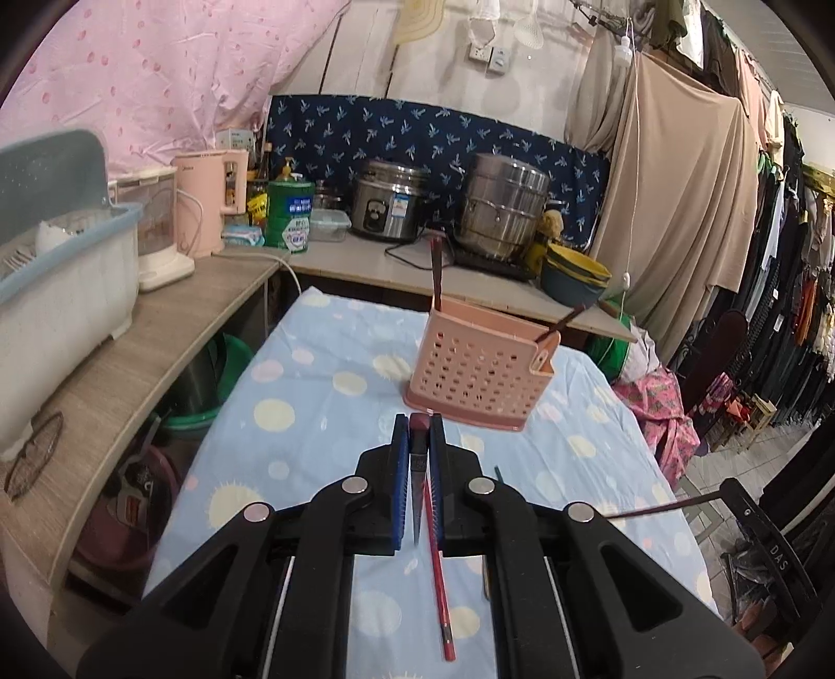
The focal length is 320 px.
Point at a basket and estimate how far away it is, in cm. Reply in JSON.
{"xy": [474, 375], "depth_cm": 40.8}
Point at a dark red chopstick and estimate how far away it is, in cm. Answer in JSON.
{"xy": [436, 564], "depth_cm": 25.4}
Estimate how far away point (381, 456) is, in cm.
9.3
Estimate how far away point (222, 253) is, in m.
0.636
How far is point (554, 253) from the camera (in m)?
0.909
